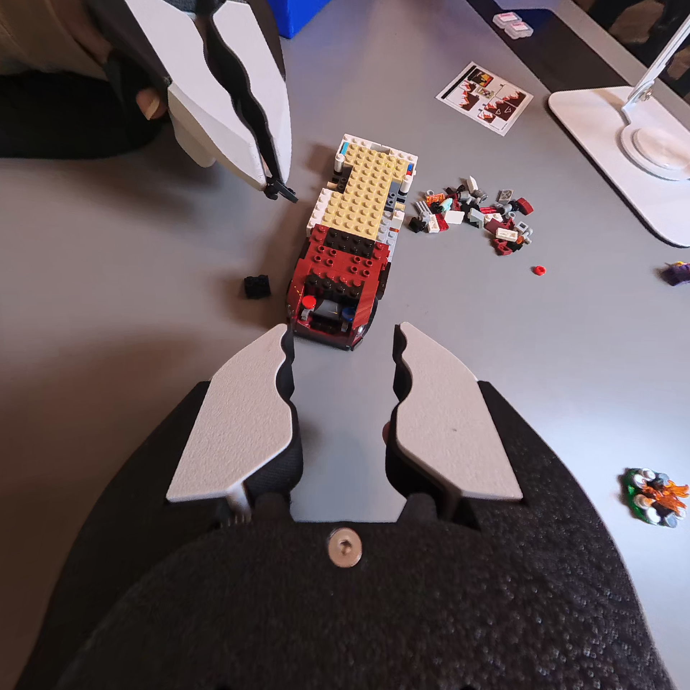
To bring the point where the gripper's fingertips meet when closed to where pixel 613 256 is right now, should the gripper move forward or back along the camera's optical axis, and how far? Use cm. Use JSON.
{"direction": "forward", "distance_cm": 11.2}

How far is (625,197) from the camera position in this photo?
0.936ft

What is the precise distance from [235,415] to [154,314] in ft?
0.465

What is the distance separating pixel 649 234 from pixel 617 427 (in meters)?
0.205

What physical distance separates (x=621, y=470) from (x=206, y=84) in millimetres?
324

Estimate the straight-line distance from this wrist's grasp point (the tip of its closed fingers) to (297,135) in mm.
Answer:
218

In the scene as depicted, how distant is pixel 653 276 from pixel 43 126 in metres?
0.495

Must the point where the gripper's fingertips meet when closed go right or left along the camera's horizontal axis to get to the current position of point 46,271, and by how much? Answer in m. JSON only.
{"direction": "left", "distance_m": 0.188}

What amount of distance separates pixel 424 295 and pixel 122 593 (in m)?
0.207

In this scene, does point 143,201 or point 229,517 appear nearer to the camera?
point 229,517

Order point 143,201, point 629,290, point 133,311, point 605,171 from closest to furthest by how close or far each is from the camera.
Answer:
point 133,311 < point 143,201 < point 629,290 < point 605,171

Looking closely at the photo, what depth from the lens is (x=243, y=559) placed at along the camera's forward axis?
0.048 meters

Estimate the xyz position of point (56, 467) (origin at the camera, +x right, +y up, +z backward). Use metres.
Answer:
(-0.146, -0.062, -0.147)

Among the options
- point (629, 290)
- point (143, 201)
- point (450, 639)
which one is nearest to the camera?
point (450, 639)

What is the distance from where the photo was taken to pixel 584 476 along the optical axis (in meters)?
0.181

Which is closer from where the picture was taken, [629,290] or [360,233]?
[360,233]

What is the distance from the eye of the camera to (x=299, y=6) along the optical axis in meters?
0.295

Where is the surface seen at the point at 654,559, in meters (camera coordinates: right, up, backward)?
(0.180, -0.125, -0.168)

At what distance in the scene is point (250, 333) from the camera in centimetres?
18.6

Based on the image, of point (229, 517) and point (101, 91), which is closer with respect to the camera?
point (229, 517)

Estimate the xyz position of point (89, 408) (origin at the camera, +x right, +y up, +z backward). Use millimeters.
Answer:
(-140, -35, -158)

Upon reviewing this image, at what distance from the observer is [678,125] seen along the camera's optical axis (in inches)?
13.59

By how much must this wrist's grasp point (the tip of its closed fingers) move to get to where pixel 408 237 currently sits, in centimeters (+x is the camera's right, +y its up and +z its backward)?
(5.2, 7.9, -8.9)

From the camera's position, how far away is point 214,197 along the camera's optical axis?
222 mm

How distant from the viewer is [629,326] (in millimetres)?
230

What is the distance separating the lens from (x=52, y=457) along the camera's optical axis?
0.148 meters

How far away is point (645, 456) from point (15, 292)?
412 millimetres
